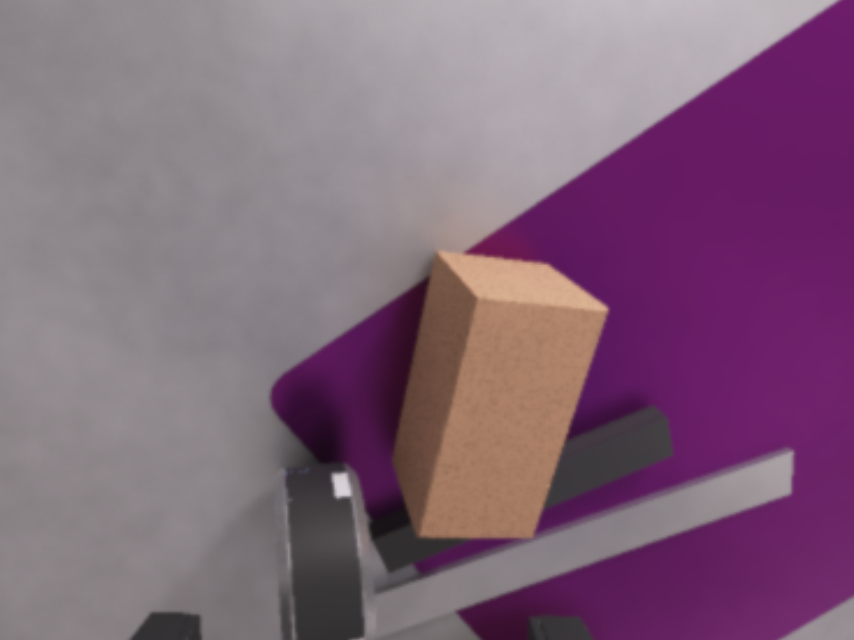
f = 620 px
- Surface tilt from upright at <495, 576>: 90 deg
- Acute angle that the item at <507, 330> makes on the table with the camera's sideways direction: 78 deg
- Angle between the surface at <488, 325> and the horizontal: 0 deg
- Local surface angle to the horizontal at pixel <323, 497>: 81 deg
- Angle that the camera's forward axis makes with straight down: 27 deg
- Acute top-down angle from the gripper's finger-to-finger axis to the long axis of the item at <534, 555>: 14 deg
